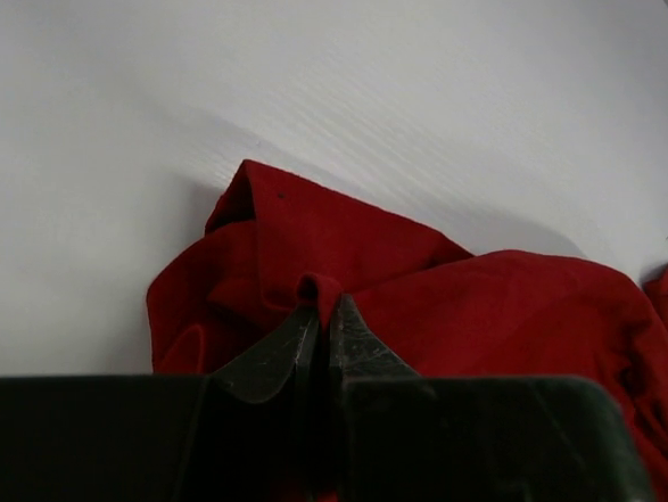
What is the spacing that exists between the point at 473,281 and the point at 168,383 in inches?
8.32

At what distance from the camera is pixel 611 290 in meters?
0.297

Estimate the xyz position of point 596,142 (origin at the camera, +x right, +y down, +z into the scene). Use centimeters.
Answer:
(20.7, -8.5, 34.3)

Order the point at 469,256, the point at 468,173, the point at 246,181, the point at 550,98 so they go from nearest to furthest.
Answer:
1. the point at 246,181
2. the point at 469,256
3. the point at 468,173
4. the point at 550,98

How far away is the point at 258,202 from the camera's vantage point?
0.607ft

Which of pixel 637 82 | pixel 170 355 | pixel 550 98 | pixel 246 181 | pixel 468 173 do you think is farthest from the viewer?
pixel 637 82

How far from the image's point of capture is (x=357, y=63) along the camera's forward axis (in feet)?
0.790

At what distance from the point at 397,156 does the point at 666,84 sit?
31.8 cm

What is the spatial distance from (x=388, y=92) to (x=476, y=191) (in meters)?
0.084

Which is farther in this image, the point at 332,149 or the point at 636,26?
the point at 636,26

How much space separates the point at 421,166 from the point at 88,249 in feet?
0.581

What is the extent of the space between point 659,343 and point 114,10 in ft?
1.310

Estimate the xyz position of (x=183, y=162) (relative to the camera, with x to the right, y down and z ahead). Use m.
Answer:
(-0.066, -0.039, 0.198)

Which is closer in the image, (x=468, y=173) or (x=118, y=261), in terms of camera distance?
(x=118, y=261)

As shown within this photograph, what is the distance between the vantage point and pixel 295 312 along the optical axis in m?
0.120

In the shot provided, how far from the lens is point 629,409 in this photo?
1.125ft

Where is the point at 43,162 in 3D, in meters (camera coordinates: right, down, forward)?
(-0.112, -0.034, 0.173)

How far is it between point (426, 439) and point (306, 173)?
0.203m

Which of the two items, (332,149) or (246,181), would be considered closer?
(246,181)

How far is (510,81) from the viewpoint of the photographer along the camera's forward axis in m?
0.297

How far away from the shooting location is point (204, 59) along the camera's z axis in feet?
0.664

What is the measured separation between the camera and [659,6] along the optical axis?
0.391 m

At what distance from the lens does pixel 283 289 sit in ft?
0.577
